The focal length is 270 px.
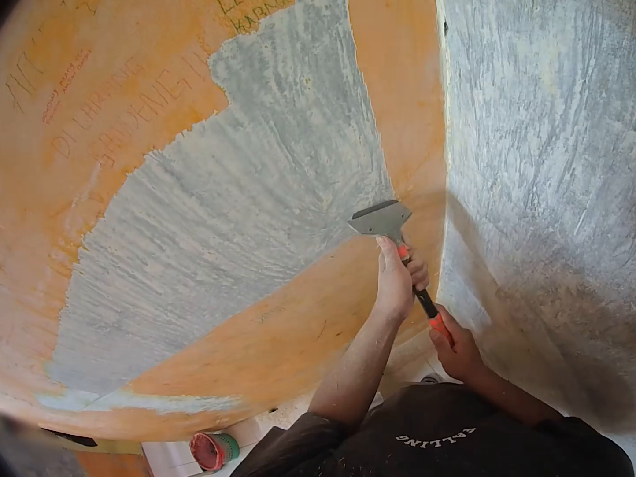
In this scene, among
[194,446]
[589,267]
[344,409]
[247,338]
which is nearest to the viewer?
[589,267]

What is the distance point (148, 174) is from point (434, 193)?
417 millimetres

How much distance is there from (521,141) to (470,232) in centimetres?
25.9

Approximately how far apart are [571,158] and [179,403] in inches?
44.50

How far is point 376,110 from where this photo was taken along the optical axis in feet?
0.880

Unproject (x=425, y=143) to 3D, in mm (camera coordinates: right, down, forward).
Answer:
(142, -130, 332)

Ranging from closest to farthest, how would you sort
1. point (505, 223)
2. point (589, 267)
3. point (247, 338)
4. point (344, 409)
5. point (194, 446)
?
1. point (589, 267)
2. point (505, 223)
3. point (344, 409)
4. point (247, 338)
5. point (194, 446)

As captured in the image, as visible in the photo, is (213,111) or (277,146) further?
(277,146)

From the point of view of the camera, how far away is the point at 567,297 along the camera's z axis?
0.738ft

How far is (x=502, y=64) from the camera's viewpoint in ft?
0.531

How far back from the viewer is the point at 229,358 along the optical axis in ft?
1.974

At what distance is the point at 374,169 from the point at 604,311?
33.9cm

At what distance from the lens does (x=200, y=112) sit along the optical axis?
0.201 meters

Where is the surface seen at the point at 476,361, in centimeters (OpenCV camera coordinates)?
(25.6, 20.8, 36.1)

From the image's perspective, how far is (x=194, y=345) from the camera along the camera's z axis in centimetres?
48.2

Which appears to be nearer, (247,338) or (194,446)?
(247,338)

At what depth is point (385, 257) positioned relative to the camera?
380 mm

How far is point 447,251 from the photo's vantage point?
60.3 cm

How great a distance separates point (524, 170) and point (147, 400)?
101.5 centimetres

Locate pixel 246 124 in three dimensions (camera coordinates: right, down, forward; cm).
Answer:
(-6.9, -10.3, 22.7)

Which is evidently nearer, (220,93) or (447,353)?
(220,93)

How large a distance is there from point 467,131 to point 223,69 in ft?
0.929

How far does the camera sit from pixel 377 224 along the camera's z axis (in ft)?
1.261
